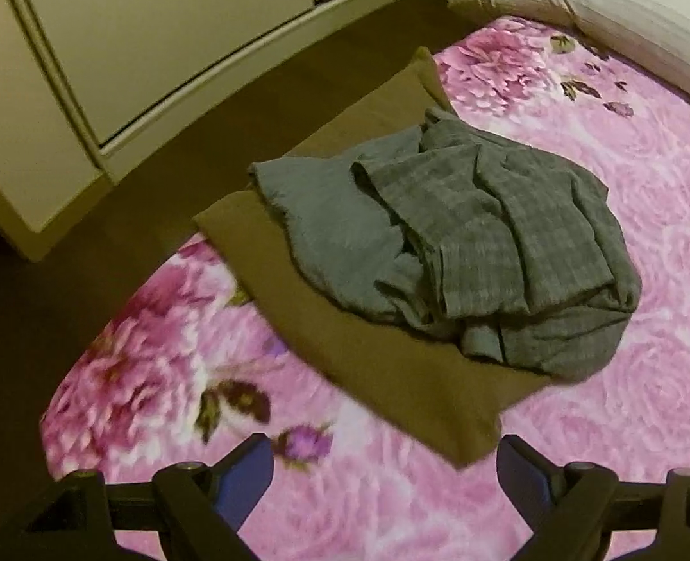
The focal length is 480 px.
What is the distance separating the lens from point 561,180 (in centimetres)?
42.5

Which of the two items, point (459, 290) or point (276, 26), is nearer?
point (459, 290)

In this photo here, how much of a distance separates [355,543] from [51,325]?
108.7cm

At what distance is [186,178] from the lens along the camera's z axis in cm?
127.3

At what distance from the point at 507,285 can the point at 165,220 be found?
3.454 ft

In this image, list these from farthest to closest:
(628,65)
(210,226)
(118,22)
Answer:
(118,22)
(628,65)
(210,226)

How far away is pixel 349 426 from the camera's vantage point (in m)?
0.37

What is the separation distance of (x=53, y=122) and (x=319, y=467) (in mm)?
1129

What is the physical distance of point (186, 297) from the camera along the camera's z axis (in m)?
0.45

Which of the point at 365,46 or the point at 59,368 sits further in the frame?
the point at 365,46

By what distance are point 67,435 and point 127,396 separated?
0.08 meters

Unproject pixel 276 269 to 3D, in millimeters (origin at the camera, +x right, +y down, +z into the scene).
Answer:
(-62, -11, 431)

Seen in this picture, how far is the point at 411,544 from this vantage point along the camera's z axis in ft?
1.05

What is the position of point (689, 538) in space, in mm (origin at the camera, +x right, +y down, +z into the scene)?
(55, 41, 54)

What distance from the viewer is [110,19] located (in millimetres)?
968

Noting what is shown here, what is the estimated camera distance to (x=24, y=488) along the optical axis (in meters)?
0.87

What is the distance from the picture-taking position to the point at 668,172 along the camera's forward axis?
52.5 cm

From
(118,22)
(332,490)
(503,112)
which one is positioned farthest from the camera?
(118,22)

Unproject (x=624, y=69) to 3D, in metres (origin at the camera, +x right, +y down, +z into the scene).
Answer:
(0.457, -0.371, 0.651)

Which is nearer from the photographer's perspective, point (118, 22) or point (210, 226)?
point (210, 226)

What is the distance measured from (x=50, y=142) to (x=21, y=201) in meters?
0.17

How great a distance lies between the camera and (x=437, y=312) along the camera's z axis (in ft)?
1.22

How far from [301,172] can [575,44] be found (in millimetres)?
560
